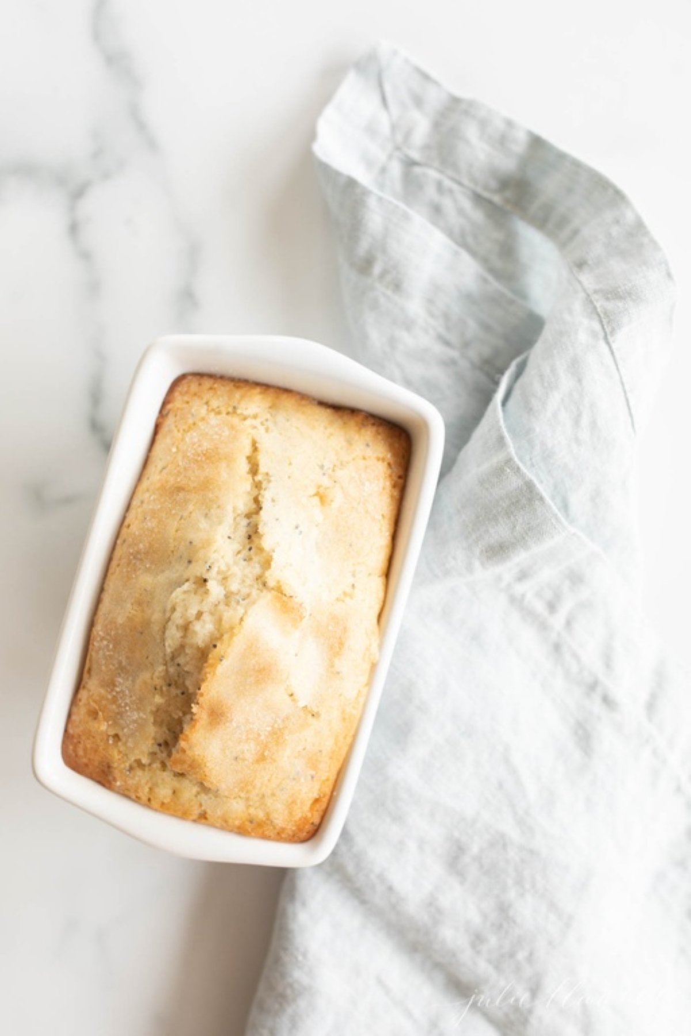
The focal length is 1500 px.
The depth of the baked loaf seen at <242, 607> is 47.8 centimetres.
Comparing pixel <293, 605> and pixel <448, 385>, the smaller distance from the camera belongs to pixel <293, 605>.
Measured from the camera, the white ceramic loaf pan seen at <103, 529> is 49.1 centimetres away.
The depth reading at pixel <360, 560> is 49.8 centimetres.
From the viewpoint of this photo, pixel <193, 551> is 48.1 centimetres away.
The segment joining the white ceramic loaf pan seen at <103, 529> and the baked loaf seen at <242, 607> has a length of 5.4 centimetres.
